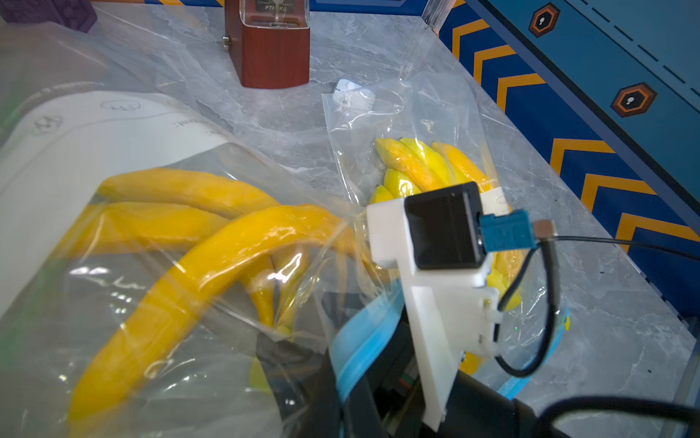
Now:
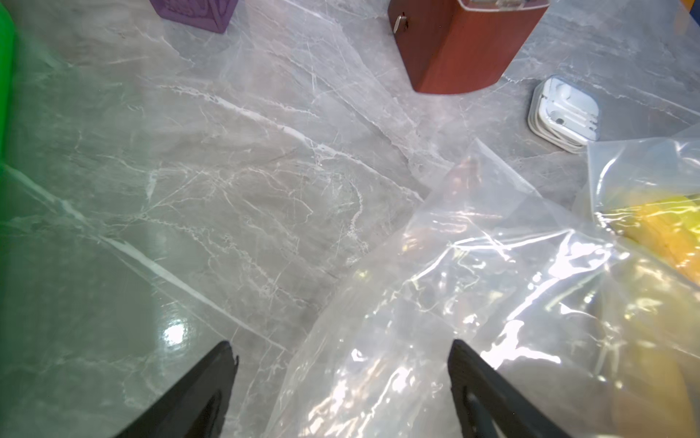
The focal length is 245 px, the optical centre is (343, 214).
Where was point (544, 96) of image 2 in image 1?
[337, 89]
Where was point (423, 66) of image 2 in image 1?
[241, 68]
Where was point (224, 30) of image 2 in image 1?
[77, 42]
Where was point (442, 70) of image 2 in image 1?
[254, 69]
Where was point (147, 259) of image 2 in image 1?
out of view
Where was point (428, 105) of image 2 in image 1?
[253, 95]
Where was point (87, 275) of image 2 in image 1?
out of view
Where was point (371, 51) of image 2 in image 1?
[209, 61]
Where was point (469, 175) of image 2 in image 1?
[282, 137]
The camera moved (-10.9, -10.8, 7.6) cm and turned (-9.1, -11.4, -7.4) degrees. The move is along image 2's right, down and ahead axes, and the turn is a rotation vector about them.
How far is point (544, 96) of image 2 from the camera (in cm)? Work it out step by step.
Match in image 1: (337, 89)
Lens distortion: small, but non-square pixels can throw off triangulation
Estimated depth ≈ 23.3 cm
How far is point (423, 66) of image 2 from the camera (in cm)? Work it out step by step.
Match in image 1: (241, 68)
Lens distortion: small, but non-square pixels can throw off triangulation
Estimated depth ≈ 21.0 cm
